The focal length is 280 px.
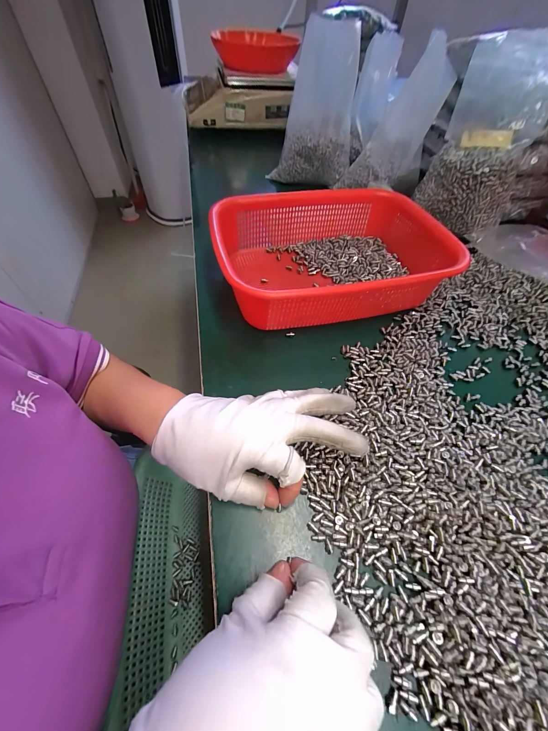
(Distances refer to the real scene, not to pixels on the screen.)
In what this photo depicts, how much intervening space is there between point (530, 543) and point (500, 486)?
0.130ft

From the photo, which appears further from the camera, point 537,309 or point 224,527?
point 537,309

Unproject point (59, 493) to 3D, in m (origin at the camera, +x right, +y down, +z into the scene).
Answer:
(-0.146, 0.087, 0.184)

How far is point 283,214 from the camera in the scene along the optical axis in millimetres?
408

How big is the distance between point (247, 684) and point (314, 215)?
485mm

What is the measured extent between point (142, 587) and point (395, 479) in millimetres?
272

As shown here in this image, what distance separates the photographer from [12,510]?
15.8 centimetres

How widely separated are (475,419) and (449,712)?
0.212 m

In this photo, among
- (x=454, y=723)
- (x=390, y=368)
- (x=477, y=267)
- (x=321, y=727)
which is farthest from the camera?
(x=477, y=267)

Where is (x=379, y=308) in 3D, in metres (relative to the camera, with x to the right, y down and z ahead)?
(0.145, -0.078, 0.387)

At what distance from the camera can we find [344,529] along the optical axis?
0.693 feet

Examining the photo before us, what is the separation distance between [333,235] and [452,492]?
1.294 feet

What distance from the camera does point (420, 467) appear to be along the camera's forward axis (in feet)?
0.779

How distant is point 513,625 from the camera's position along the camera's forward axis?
18.1 centimetres

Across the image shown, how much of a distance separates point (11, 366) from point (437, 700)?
342mm

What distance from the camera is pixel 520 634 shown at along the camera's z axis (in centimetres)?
17.9

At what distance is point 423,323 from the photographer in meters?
0.356

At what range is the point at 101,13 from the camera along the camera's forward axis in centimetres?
168.9

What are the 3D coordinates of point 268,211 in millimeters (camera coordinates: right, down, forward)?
(-7, -219, 400)

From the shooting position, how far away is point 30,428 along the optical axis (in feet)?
0.617

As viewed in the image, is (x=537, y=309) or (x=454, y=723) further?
(x=537, y=309)

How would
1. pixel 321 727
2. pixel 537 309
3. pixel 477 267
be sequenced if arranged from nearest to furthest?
pixel 321 727
pixel 537 309
pixel 477 267

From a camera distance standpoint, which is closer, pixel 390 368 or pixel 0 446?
pixel 0 446
